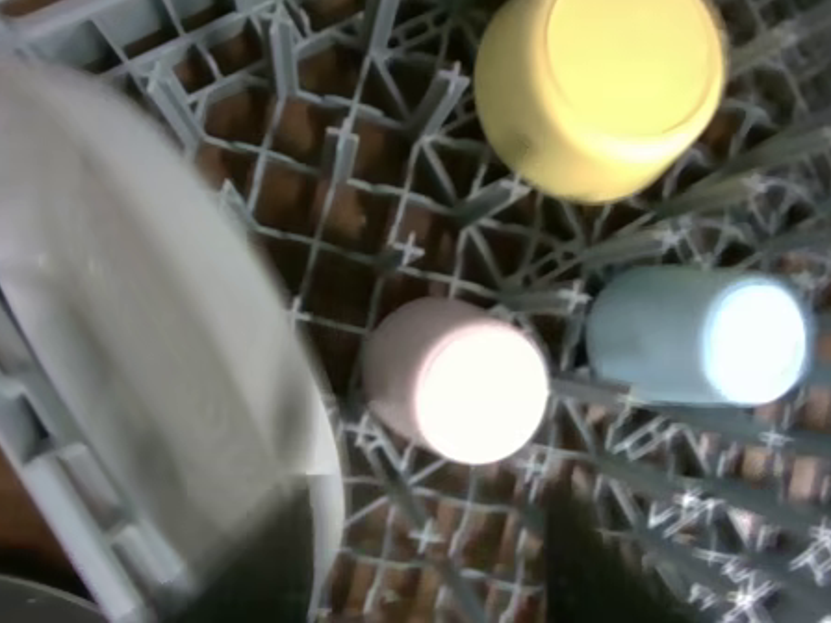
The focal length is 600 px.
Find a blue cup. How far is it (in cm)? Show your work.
Position in the image: (700, 336)
Opposite edges: (697, 404), (705, 269)
Apparent size = √((705 − 697)² + (404 − 269)²) = 135 px
True size ≈ 6.2 cm
Depth = focal length × true size ÷ apparent size = 600 × 6.2 ÷ 135 = 27.6 cm
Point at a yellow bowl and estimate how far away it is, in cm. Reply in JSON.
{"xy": [601, 76], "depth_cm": 26.8}
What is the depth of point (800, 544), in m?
0.370
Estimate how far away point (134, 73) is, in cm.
30.7
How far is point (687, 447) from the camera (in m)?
0.356
